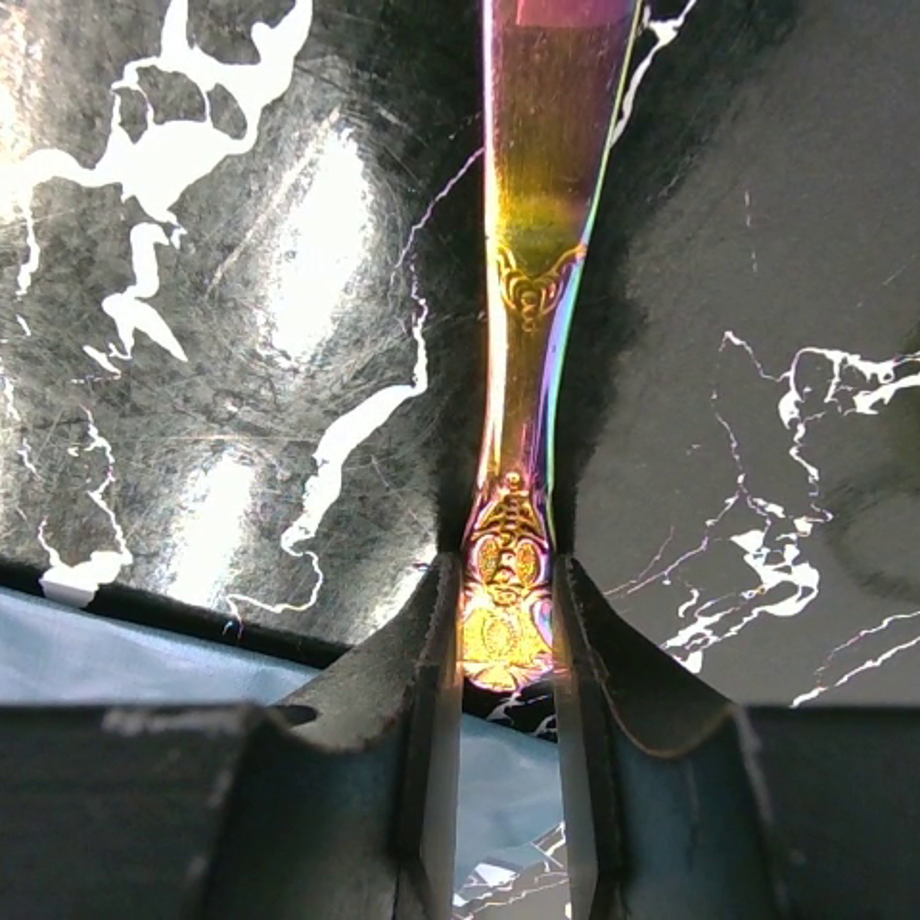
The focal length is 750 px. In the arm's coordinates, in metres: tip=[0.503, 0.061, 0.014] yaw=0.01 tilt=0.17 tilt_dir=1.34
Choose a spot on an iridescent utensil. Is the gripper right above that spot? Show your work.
Iridescent utensil: pixel (554, 52)
Going straight down, the gripper lands at: (508, 565)
Offset right in the picture ~ 0.007 m
Offset up in the picture ~ 0.091 m
Picture right, in the arm's axes = (cos(yaw), sin(yaw)) = (cos(0.01), sin(0.01)) = (1.000, 0.010)
Picture up, in the arm's axes = (-sin(yaw), cos(yaw)) = (-0.010, 1.000)
Move = offset right * picture right + offset up * picture up = 0.007 * (1.000, 0.010) + 0.091 * (-0.010, 1.000) = (0.006, 0.091) m
New position = tip + move = (0.503, 0.061) + (0.006, 0.091) = (0.509, 0.152) m
Distance to move = sqrt(0.006**2 + 0.091**2) = 0.091 m
Lined up (within 0.02 m)? 0.091 >= 0.02, so no
